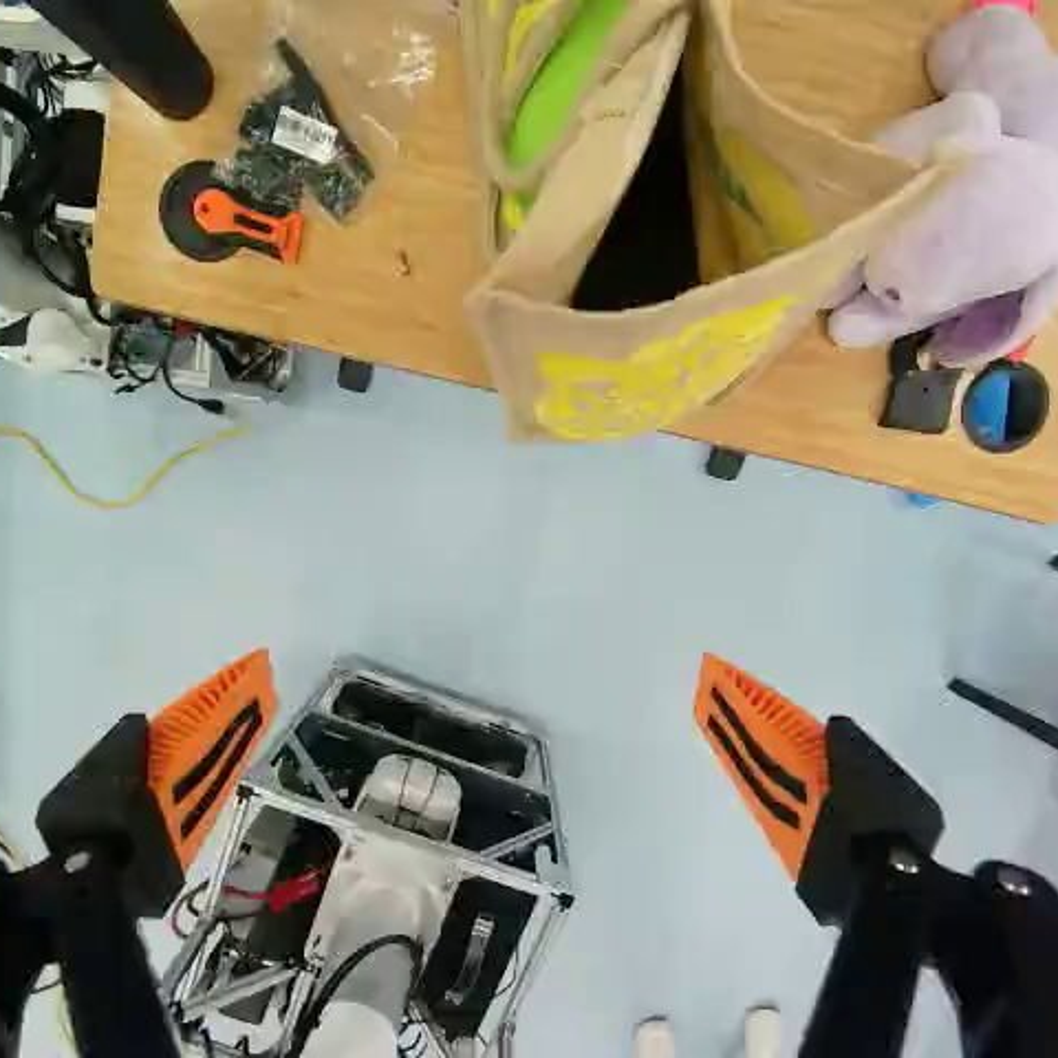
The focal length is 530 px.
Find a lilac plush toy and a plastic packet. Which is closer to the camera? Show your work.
Lilac plush toy: pixel (984, 263), depth ≈ 36.7 cm
Plastic packet: pixel (347, 67), depth ≈ 49.2 cm
Comparison: 36.7 < 49.2
Closer to the camera: lilac plush toy
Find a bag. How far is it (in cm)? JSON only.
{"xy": [794, 199], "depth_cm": 25.6}
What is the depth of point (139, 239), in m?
0.53
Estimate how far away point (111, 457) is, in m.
1.28
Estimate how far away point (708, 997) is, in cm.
150.7
